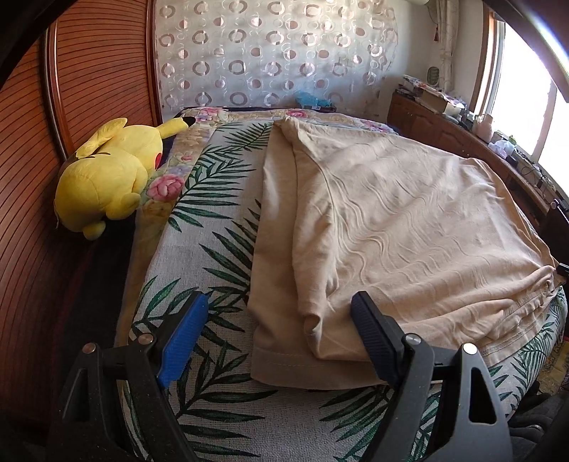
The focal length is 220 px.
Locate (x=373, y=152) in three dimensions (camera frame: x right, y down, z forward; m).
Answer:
(0.120, -0.109, 0.246)

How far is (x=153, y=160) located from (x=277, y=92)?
5.313ft

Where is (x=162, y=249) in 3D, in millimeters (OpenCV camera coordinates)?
(-84, 8, 143)

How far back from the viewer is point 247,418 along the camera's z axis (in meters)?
0.08

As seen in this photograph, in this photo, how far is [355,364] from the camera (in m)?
0.09

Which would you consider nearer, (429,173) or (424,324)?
(424,324)

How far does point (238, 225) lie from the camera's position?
0.540 ft

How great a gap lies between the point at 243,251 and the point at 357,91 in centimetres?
218.1

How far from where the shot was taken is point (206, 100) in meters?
1.59

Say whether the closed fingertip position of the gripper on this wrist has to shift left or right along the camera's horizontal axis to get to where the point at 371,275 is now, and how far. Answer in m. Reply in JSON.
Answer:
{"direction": "right", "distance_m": 0.056}

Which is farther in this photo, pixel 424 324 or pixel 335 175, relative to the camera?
pixel 335 175

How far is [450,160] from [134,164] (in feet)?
2.21

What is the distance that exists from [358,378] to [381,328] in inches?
1.19

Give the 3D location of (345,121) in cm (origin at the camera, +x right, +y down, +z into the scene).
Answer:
(42.0, -73.2, 119.3)

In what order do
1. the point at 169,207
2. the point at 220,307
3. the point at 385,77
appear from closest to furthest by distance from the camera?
1. the point at 220,307
2. the point at 169,207
3. the point at 385,77

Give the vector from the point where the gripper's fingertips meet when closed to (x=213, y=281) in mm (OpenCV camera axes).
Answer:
(-41, -8, 1)

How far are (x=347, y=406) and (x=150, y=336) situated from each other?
99mm

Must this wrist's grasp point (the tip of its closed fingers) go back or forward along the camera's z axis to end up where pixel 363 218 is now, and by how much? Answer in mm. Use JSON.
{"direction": "forward", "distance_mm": 29}

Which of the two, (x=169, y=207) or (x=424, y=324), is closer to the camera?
(x=424, y=324)

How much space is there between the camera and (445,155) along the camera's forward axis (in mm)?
320

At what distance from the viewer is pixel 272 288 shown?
0.12 m

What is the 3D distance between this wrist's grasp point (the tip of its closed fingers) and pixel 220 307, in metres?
0.04

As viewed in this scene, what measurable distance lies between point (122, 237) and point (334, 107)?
190.0cm

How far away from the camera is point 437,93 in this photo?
110.6 centimetres

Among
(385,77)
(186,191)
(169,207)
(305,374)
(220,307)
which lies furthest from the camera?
(385,77)

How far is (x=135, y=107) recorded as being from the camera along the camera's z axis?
2.208 ft

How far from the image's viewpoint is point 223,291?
12.7 centimetres
